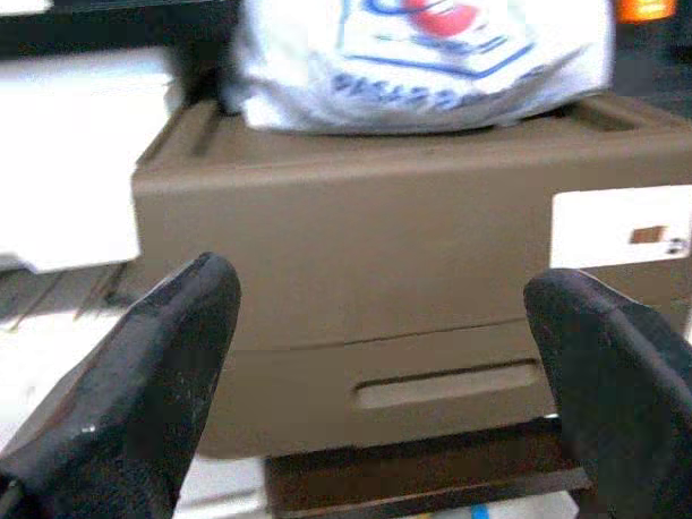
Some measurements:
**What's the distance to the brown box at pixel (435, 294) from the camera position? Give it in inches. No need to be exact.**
Roughly 11 in.

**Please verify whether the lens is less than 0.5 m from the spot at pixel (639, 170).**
Yes

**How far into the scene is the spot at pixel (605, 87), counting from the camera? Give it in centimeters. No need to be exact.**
Approximately 37 cm.

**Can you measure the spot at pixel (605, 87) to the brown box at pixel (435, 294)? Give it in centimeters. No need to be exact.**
25 cm

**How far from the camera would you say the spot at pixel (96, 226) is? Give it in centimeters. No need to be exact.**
Close to 39 cm.

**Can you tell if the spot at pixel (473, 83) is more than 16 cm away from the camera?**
Yes

